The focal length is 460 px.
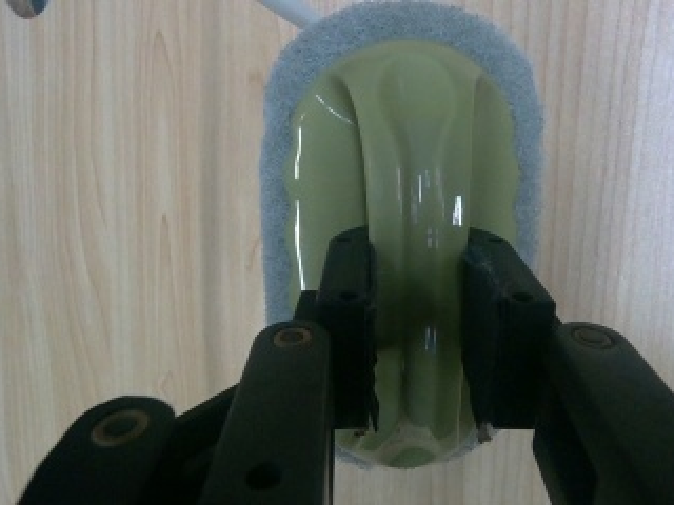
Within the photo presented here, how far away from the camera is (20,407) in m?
0.34

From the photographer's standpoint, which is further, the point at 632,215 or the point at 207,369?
the point at 207,369

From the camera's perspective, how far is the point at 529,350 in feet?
0.24

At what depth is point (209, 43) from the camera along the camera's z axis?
0.24 m

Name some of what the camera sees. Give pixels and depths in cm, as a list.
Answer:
- pale green scrubber [399, 135]: 9.6 cm

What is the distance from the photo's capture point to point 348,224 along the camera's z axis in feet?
0.38

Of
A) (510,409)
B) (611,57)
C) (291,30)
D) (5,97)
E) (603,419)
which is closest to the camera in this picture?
(603,419)

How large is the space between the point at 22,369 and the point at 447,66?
14.36 inches

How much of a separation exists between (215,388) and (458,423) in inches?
7.57

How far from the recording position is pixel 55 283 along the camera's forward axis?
0.31 m

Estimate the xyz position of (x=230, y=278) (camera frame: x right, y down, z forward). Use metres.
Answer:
(-0.056, 0.014, 0.249)

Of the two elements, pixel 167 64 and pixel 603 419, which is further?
pixel 167 64

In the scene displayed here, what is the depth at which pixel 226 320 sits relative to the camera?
0.832 feet

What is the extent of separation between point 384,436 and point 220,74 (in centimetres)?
20.0

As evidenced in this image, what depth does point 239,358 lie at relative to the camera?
0.25 metres

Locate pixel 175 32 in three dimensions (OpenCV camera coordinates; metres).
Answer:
(-0.084, -0.115, 0.246)

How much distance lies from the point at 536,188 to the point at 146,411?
0.12 metres

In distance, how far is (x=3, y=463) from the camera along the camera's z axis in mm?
363
